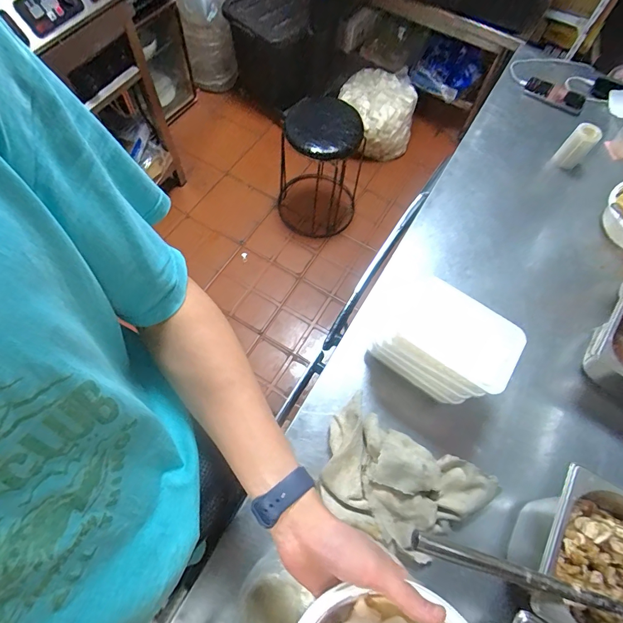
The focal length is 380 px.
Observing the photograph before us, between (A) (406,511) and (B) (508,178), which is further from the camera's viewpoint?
(B) (508,178)

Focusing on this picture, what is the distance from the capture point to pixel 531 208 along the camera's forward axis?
0.82 m

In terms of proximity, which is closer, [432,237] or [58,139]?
[58,139]

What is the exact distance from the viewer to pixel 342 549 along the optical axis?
0.31 m

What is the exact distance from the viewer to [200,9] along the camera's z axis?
1.64 meters

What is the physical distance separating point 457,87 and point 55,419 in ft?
6.89

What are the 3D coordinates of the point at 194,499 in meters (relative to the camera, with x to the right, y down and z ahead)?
(-0.111, 0.177, 0.356)

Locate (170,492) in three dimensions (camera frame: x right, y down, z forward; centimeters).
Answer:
(-13.0, 16.7, 34.9)

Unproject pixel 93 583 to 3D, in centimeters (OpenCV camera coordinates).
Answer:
(-16.3, 20.4, 28.3)

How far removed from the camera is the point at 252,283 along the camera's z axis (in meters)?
1.59

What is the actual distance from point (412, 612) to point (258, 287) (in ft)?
4.48

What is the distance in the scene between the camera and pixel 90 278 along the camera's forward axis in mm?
265

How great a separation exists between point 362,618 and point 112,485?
241 millimetres

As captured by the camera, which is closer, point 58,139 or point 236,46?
point 58,139

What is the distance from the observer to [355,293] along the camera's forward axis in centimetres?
82.4

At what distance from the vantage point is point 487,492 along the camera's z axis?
539 millimetres

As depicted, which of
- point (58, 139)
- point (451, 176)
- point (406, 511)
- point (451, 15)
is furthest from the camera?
point (451, 15)

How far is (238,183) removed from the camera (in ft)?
5.92

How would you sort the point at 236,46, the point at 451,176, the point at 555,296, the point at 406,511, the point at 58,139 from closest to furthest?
the point at 58,139, the point at 406,511, the point at 555,296, the point at 451,176, the point at 236,46

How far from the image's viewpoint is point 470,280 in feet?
2.40

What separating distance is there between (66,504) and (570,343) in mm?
766

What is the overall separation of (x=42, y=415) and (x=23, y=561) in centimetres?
9.2

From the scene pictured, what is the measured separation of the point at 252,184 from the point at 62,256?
1649mm
